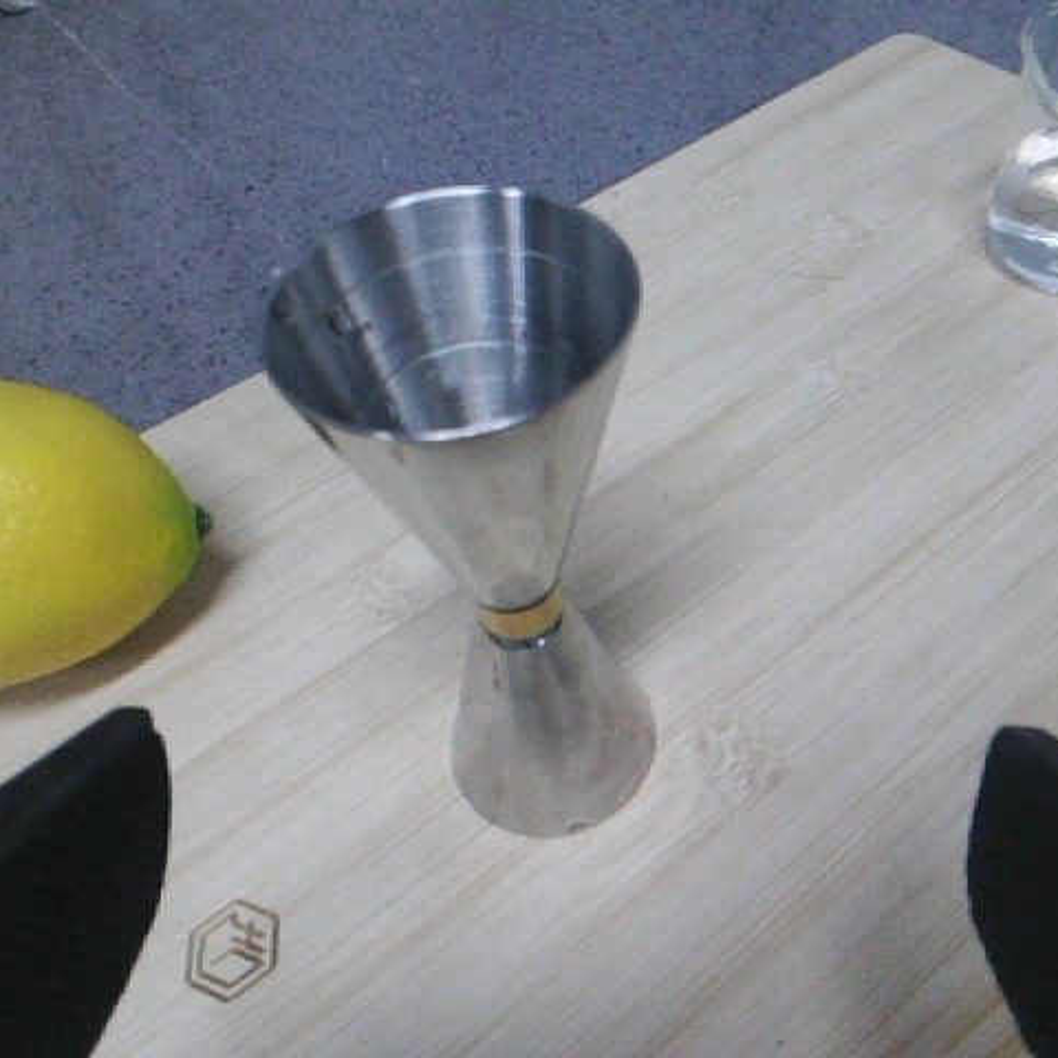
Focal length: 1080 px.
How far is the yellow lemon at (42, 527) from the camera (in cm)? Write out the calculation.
Real size ~ 5.8 cm
Opposite edges: (42, 386), (42, 675)
Size in the image = 675 - 386 = 289 px
Depth = focal length * real size / size in the image = 1080 * 5.8 / 289 = 21.7 cm
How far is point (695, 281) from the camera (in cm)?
31.3
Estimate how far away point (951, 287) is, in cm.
30.1
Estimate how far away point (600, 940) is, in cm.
19.4
